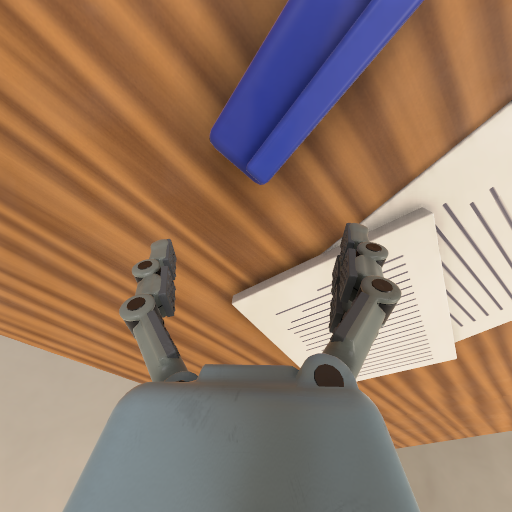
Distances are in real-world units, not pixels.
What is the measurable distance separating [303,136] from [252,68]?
0.045 metres

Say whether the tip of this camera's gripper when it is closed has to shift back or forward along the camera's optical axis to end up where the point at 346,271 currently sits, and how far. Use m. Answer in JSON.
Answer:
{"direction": "back", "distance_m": 0.049}

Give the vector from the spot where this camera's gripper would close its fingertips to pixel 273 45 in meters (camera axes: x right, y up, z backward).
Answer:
(0.009, 0.105, 0.041)

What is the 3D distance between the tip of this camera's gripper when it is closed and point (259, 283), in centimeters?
11.4

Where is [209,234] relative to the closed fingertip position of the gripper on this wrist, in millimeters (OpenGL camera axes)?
(-51, 19, -74)

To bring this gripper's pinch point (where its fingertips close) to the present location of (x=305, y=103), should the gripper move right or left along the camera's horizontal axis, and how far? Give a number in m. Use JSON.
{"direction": "right", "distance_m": 0.028}

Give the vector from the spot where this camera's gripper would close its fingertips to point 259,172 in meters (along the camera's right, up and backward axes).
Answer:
(0.003, 0.051, 0.012)

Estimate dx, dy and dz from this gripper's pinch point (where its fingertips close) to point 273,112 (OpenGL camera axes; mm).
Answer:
(11, 82, 25)

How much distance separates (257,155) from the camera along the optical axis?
12.8 centimetres

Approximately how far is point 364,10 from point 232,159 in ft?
0.307

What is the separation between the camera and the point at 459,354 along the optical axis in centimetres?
35.1

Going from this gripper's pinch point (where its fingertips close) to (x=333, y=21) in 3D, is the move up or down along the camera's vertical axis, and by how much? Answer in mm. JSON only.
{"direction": "up", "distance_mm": 111}

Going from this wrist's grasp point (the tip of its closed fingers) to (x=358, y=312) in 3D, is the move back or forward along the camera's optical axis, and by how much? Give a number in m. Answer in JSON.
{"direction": "back", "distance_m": 0.073}

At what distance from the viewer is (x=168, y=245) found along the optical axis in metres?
0.134

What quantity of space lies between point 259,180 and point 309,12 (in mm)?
81

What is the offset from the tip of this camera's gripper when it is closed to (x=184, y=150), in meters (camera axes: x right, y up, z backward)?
(-0.061, 0.086, -0.026)

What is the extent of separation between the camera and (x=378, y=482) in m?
0.037

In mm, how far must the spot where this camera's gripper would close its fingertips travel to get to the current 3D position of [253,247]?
83

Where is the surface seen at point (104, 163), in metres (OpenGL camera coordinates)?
(-0.136, 0.083, -0.179)

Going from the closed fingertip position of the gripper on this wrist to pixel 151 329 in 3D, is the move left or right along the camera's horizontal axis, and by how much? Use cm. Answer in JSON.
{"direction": "left", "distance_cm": 4.3}
